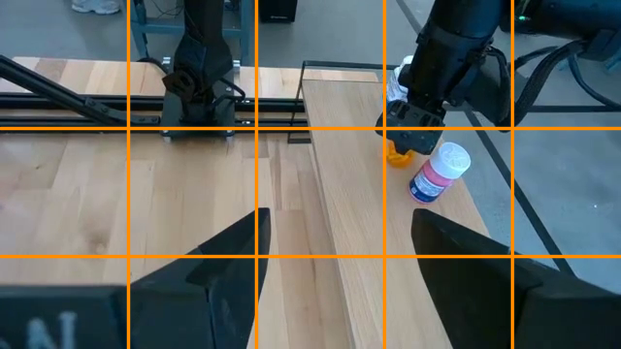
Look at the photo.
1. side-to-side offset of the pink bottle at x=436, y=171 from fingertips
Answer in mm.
Right 130 mm.
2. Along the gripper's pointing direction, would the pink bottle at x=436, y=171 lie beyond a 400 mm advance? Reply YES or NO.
NO.
